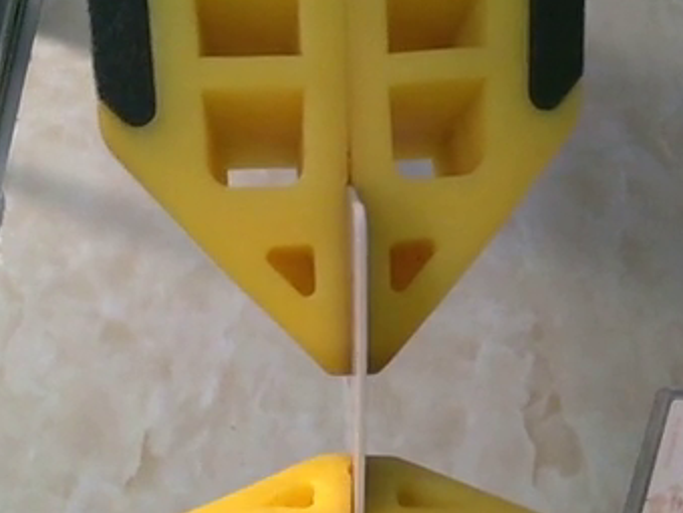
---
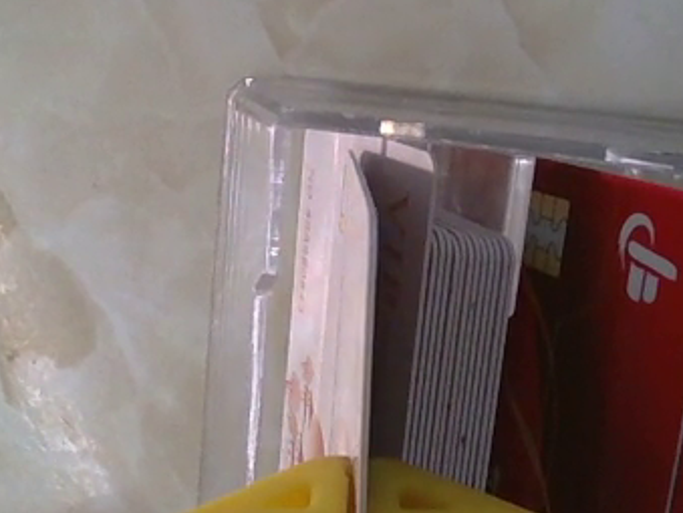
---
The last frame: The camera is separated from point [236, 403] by 16.5 cm.
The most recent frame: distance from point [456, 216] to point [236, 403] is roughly 8.0 cm
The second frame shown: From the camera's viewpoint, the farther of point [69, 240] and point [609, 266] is point [69, 240].
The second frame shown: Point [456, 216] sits 10.3 cm from the camera.
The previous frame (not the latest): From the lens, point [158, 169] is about 8.1 cm away.
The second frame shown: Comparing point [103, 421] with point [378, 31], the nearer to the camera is point [378, 31].
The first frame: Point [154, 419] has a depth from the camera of 36.7 cm.
